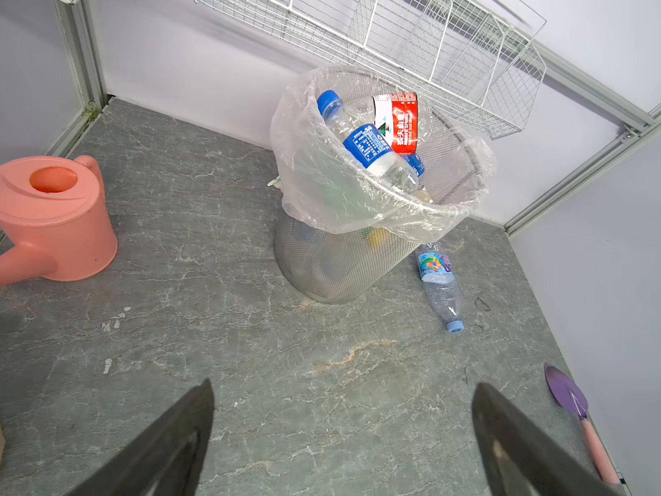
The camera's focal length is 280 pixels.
The horizontal offset in the image from the tool tip to the round grey bag-lined bin at <329, 264> is 0.007 m left.
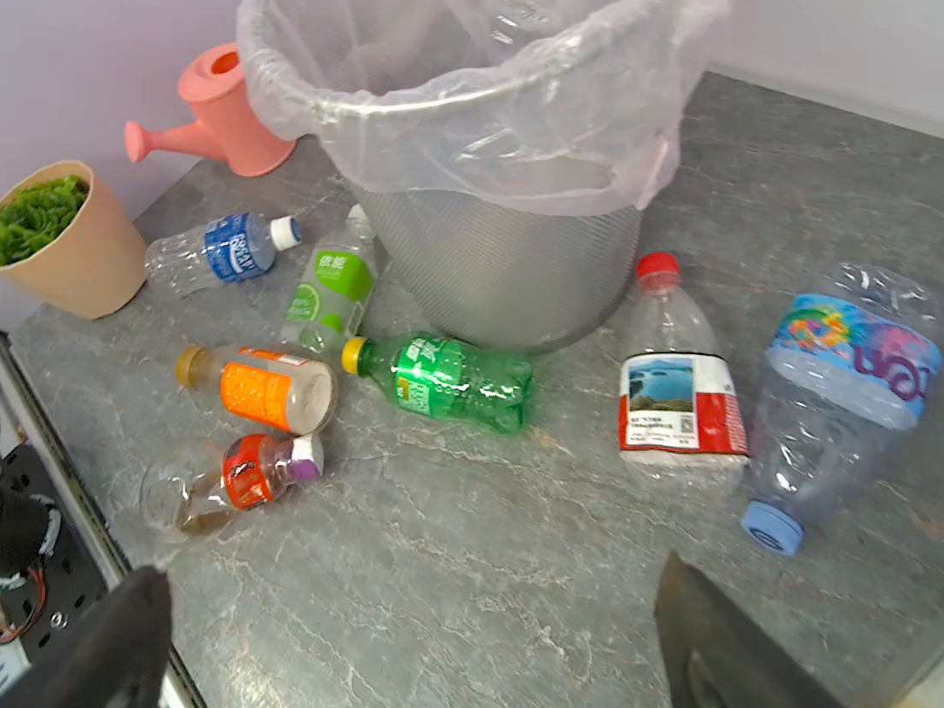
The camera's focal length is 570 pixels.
The horizontal offset in the image from the tool tip to the green bottle at <451, 380> is 0.031 m right.
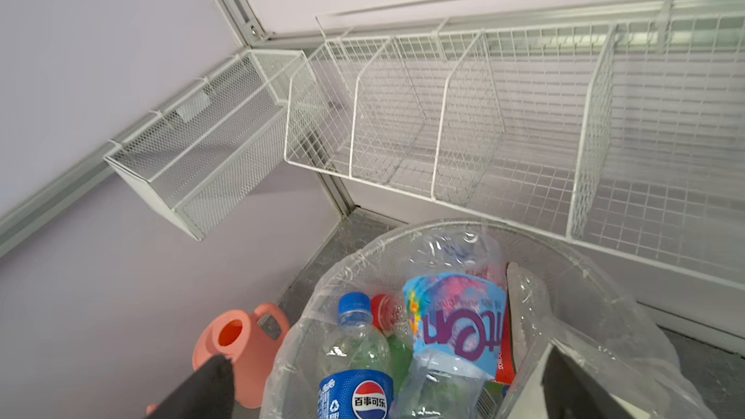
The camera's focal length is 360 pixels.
The horizontal offset in the image from the tool tip to the bottle at <355, 365> is 0.024 m left.
